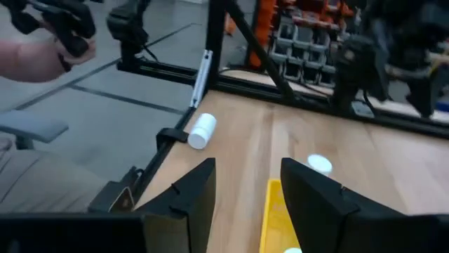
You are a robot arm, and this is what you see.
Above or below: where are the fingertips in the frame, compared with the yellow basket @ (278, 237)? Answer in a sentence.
The fingertips appear above the yellow basket @ (278, 237) in the frame.
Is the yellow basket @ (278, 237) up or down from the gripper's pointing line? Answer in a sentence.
In gripper coordinates, pointing straight at the yellow basket @ (278, 237) requires the gripper to move down.
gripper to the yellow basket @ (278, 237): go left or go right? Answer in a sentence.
For alignment with the yellow basket @ (278, 237), the direction of travel is right.
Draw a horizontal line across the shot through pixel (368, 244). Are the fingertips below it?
No.
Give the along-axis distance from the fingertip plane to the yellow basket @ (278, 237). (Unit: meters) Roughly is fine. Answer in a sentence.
Counting only the direction the gripper points, the yellow basket @ (278, 237) is ahead of the jaw tips by 0.14 m.
